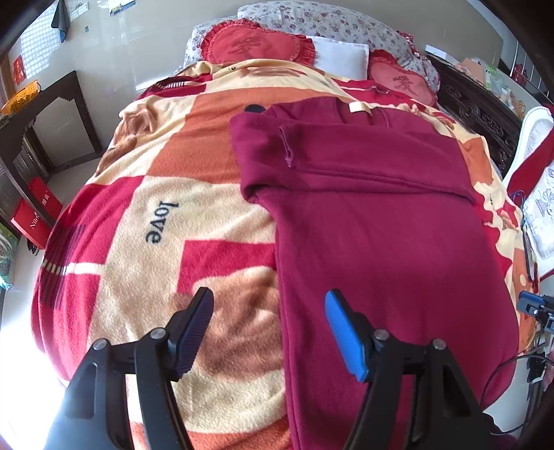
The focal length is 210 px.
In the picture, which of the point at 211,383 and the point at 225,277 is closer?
the point at 211,383

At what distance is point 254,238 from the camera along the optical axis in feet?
0.69

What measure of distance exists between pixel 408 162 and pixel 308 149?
0.16 m

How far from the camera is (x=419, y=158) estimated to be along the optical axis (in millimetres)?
257

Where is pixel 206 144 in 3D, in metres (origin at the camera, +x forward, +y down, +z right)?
(0.267, -0.129, -0.085)

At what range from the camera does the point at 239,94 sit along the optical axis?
1.049ft

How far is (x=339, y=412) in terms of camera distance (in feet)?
0.37

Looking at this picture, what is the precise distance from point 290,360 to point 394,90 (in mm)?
1032

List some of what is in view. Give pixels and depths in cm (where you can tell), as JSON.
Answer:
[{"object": "maroon sweater", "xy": [374, 221], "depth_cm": 21.6}, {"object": "dark wooden cabinet", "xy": [83, 114]}, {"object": "white pillow", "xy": [341, 57]}, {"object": "cream neck label", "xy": [360, 108], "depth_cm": 28.6}]

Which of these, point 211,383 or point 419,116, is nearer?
point 211,383

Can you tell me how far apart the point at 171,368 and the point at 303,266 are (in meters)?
0.14

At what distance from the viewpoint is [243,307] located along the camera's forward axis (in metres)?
0.17

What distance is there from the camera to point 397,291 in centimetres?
17.1

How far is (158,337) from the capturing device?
70mm

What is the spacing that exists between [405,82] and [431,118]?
0.55 m

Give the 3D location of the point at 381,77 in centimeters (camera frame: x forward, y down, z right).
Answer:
(64.1, -70.9, 50.7)

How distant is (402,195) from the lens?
0.24m

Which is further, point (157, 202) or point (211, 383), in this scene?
point (157, 202)
